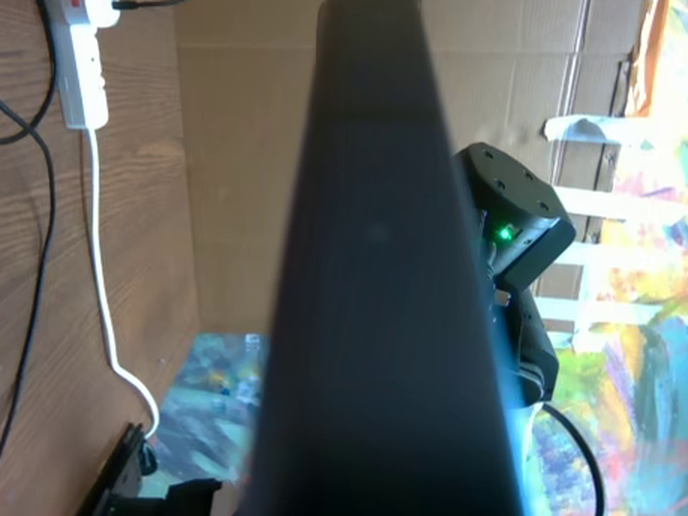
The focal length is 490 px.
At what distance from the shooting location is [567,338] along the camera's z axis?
45.02 inches

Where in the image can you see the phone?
[379, 278]

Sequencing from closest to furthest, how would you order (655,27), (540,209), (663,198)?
(540,209), (655,27), (663,198)

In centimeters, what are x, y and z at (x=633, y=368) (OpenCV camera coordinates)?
(68.6, 26.2, 117.0)

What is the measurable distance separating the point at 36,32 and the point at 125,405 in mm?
472

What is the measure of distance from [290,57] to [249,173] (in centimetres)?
23.1

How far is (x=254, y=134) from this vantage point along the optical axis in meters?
0.944

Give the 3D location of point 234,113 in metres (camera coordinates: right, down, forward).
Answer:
(-0.211, -0.278, 0.930)

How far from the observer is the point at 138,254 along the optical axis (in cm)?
71.0

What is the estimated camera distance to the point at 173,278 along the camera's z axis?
2.864ft

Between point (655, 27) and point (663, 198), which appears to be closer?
point (655, 27)

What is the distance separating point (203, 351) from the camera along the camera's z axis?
1.114 meters

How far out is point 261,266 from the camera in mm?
1033

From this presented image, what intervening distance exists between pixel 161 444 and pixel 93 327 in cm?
72.8

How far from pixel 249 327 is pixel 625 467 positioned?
1.025 meters

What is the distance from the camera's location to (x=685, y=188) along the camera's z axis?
1.033 metres

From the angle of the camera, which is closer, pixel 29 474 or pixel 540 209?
pixel 540 209

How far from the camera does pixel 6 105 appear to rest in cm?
40.3
